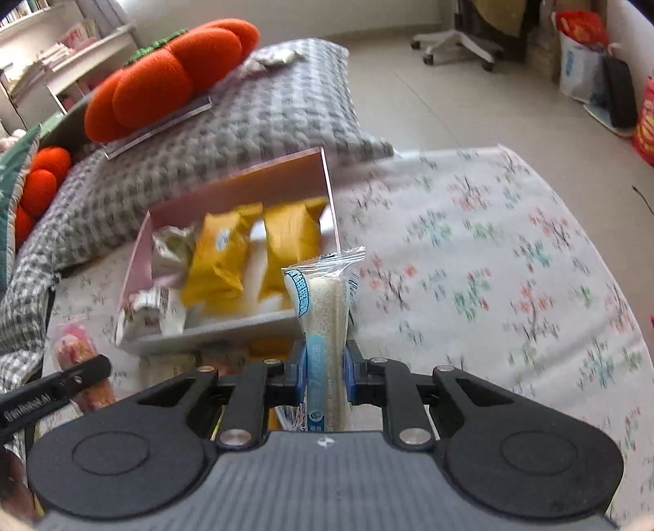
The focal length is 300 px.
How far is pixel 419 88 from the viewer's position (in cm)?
110.3

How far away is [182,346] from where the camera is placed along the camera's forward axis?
26.3 centimetres

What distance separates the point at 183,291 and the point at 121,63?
217.8cm

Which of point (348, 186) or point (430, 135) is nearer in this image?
point (348, 186)

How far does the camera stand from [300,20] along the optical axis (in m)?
1.48

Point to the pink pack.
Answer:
(76, 347)

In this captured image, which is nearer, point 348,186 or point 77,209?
point 348,186

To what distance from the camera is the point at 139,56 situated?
1.173 feet

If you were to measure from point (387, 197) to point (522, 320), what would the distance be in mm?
194

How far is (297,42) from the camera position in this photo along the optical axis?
575 mm

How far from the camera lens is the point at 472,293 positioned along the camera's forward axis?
9.77 inches

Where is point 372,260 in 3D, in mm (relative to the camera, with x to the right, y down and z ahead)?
(45, -17, 289)

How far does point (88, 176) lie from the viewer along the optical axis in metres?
0.46

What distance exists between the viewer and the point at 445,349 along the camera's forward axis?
0.23 metres

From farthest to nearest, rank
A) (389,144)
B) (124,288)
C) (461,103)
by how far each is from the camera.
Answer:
(461,103), (389,144), (124,288)

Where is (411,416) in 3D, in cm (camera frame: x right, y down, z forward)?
(2.0, 3.3, 6.5)

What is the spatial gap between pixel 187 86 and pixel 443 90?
1139mm

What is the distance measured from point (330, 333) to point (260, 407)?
0.06 m
